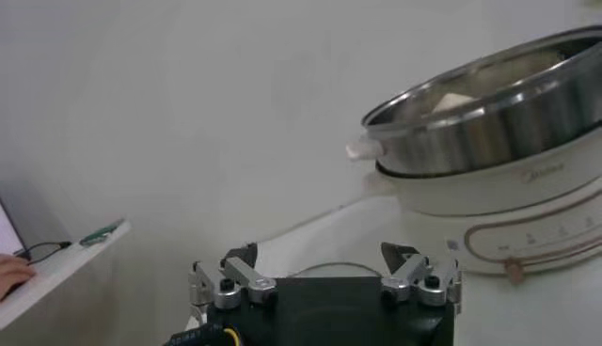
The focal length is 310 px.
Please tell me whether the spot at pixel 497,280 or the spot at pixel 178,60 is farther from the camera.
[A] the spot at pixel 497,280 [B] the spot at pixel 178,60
B
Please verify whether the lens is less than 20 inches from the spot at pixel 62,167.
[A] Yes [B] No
B
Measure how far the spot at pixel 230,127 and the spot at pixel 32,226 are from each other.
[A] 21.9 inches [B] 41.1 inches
A
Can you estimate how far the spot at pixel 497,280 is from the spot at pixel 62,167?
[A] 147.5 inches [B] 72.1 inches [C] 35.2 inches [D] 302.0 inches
C
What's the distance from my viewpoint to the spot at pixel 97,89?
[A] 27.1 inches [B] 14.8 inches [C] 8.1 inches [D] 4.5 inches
A
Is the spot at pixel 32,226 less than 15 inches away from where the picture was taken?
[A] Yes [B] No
B
